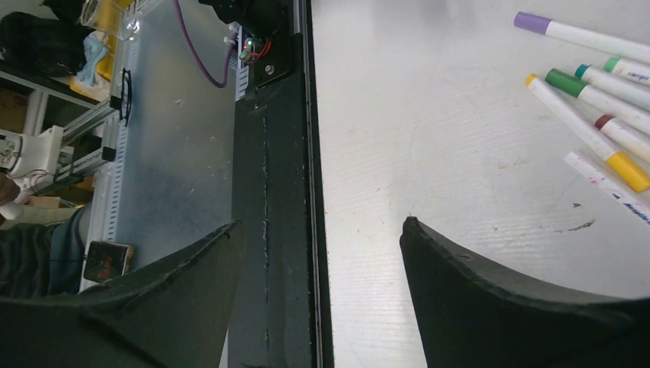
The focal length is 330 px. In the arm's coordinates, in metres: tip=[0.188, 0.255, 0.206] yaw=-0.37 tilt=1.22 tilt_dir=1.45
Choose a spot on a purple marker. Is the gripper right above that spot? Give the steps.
Purple marker: at (608, 44)
Where the gripper would land: (438, 251)
Error right in the image: about 0.149 m
Error up in the image: about 0.155 m
Image right, in the arm's axes = (cos(yaw), sin(yaw)) = (cos(-0.37), sin(-0.37)) = (0.932, -0.362)
Image up, in the arm's axes = (-sin(yaw), cos(yaw)) = (0.362, 0.932)
Move = error right * image right + error up * image up = 0.149 * (0.932, -0.362) + 0.155 * (0.362, 0.932) = (0.195, 0.091) m
New position = tip + move = (0.188, 0.255) + (0.195, 0.091) = (0.383, 0.346) m
Distance to move = sqrt(0.195^2 + 0.091^2) = 0.215 m
Lined up (within 0.02 m)? 0.215 >= 0.02, so no
